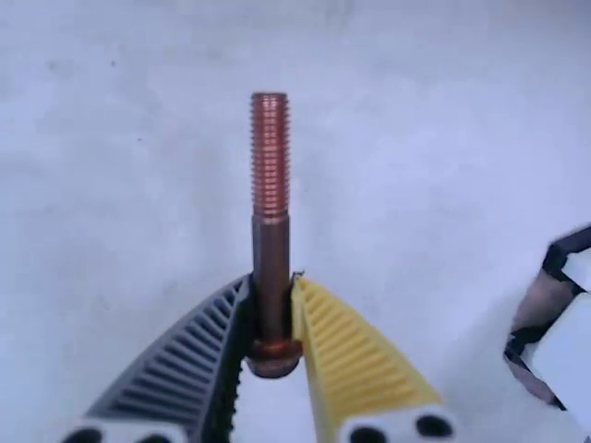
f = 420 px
Seen from the camera, of the copper bolt seen at [271, 185] and the surface at [54, 394] the further one is the surface at [54, 394].
The straight-line distance between the copper bolt seen at [271, 185] and the surface at [303, 23] is 67 mm.
The picture puts the surface at [303, 23] at a depth of 144 mm.
